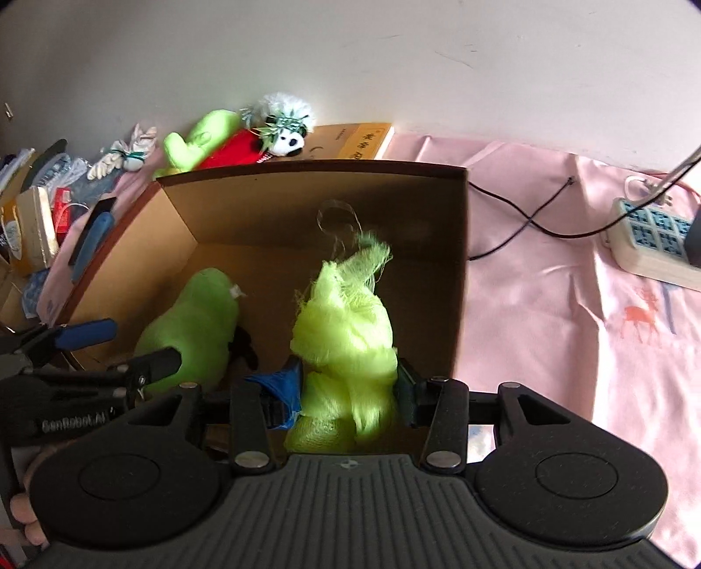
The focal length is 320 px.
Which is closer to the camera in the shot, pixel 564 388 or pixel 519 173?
pixel 564 388

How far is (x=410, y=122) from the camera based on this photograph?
1.504 ft

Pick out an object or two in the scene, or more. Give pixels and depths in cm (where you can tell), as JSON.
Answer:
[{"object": "neon yellow mesh puff", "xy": [345, 332]}, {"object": "power strip", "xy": [653, 241]}, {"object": "blue case", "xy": [91, 244], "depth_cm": 44.1}, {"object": "red plush", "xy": [231, 148], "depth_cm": 44.9}, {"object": "yellow book", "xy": [355, 140], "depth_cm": 45.7}, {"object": "bright green plush", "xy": [197, 140], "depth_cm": 46.7}]

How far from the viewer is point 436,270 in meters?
0.295

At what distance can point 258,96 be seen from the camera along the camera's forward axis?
0.493m

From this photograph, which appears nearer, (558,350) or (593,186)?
(558,350)

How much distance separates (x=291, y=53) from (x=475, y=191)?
35.2 centimetres

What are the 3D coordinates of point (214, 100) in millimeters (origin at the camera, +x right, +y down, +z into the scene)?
(-263, -356, 518)

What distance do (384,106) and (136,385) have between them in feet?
1.582

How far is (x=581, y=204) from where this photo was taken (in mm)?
317

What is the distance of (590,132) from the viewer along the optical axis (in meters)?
0.346

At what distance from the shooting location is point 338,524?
1.60 inches

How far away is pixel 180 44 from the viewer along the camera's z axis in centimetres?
42.1

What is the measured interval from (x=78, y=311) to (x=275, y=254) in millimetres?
220

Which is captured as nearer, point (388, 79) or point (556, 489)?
point (556, 489)

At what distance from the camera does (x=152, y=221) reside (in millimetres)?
312

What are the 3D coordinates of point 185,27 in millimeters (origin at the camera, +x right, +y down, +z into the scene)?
(-295, -460, 389)

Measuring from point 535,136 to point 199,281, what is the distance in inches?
18.92
